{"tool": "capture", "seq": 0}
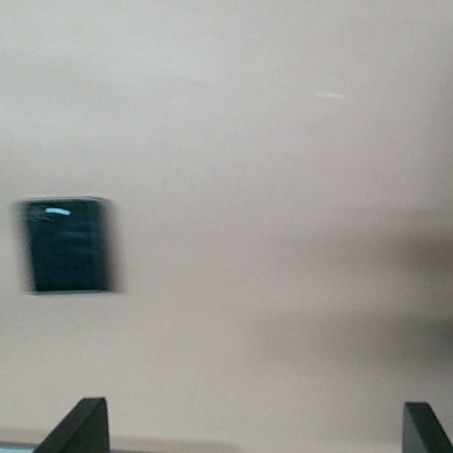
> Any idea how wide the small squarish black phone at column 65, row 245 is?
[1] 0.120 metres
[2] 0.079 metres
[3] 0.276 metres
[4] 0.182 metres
[2]
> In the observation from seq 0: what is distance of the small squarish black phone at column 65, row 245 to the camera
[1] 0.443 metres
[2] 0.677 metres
[1]
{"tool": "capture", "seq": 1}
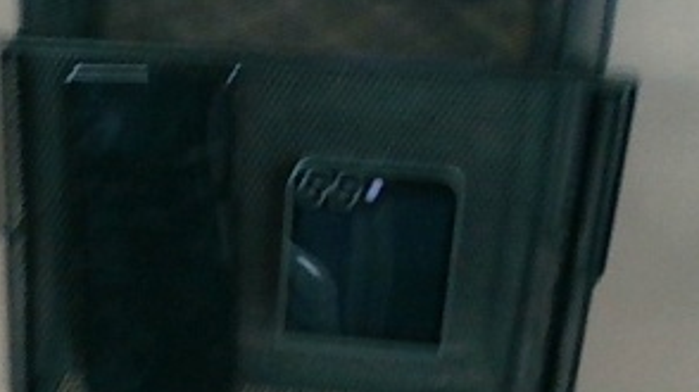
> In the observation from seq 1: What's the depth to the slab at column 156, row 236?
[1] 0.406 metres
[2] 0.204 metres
[1]
